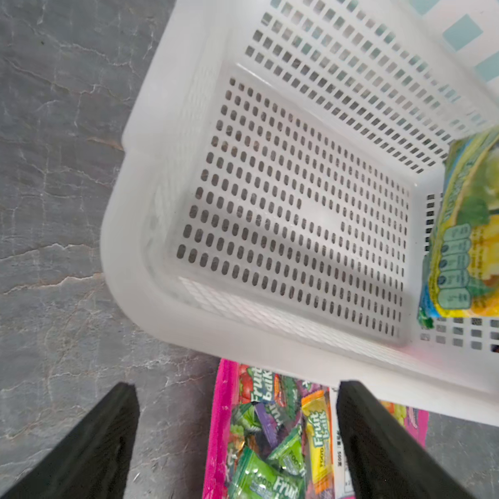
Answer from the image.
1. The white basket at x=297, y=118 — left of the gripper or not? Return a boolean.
False
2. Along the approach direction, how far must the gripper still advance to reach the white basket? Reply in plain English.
Something like 25.7 cm.
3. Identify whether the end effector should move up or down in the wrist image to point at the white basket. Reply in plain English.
Should be up.
